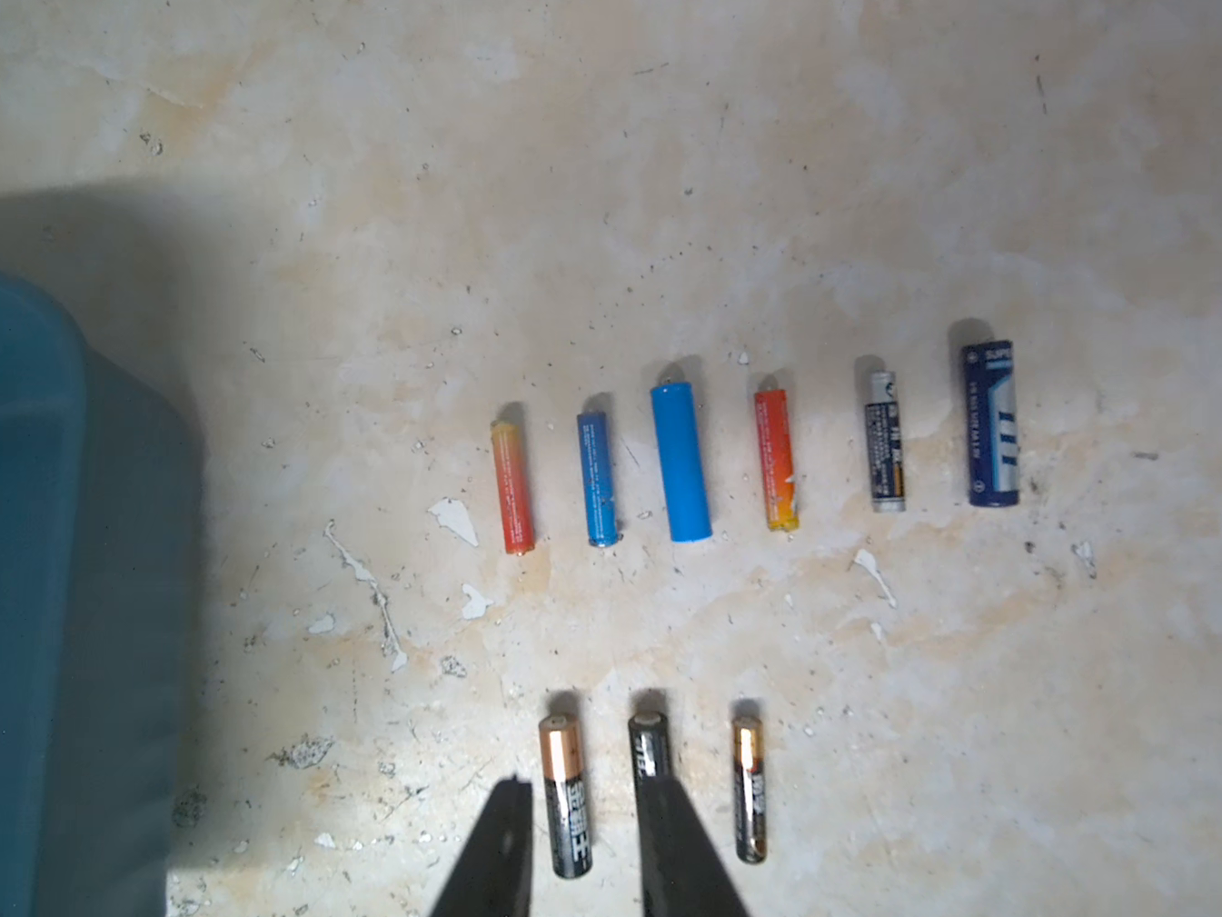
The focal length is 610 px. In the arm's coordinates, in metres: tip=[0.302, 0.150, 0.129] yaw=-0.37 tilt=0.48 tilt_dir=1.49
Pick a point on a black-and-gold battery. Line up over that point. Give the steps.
Black-and-gold battery: pixel (561, 741)
Going straight down, the gripper lands at: (610, 623)
Error right in the picture: about -0.015 m
Error up in the picture: about -0.035 m
Picture right, in the arm's axes = (cos(yaw), sin(yaw)) = (cos(-0.37), sin(-0.37)) = (0.932, -0.362)
Picture up, in the arm's axes = (-sin(yaw), cos(yaw)) = (0.362, 0.932)
Move = error right * picture right + error up * picture up = -0.015 * (0.932, -0.362) + (-0.035) * (0.362, 0.932) = (-0.027, -0.027) m
Goal = tip + move = (0.302, 0.150) + (-0.027, -0.027) = (0.275, 0.123) m
Length of the move = sqrt((-0.027)^2 + (-0.027)^2) = 0.038 m
Lined up before the move (within 0.02 m)? 0.038 >= 0.02, so no
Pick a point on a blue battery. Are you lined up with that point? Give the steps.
Blue battery: pixel (670, 400)
Going straight down, the gripper lands at: (610, 623)
Error right in the picture: about 0.020 m
Error up in the picture: about 0.071 m
Picture right, in the arm's axes = (cos(yaw), sin(yaw)) = (cos(-0.37), sin(-0.37)) = (0.932, -0.362)
Picture up, in the arm's axes = (-sin(yaw), cos(yaw)) = (0.362, 0.932)
Move = error right * picture right + error up * picture up = 0.020 * (0.932, -0.362) + 0.071 * (0.362, 0.932) = (0.044, 0.059) m
Goal = tip + move = (0.302, 0.150) + (0.044, 0.059) = (0.346, 0.209) m
Length of the move = sqrt(0.044^2 + 0.059^2) = 0.074 m
Lined up (within 0.02 m)? 0.074 >= 0.02, so no
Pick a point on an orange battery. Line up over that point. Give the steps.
Orange battery: pixel (773, 403)
Going straight down, the gripper lands at: (610, 623)
Error right in the picture: about 0.052 m
Error up in the picture: about 0.070 m
Picture right, in the arm's axes = (cos(yaw), sin(yaw)) = (cos(-0.37), sin(-0.37)) = (0.932, -0.362)
Picture up, in the arm's axes = (-sin(yaw), cos(yaw)) = (0.362, 0.932)
Move = error right * picture right + error up * picture up = 0.052 * (0.932, -0.362) + 0.070 * (0.362, 0.932) = (0.074, 0.046) m
Goal = tip + move = (0.302, 0.150) + (0.074, 0.046) = (0.376, 0.196) m
Length of the move = sqrt(0.074^2 + 0.046^2) = 0.087 m
Lined up before the move (within 0.02 m)? 0.087 >= 0.02, so no
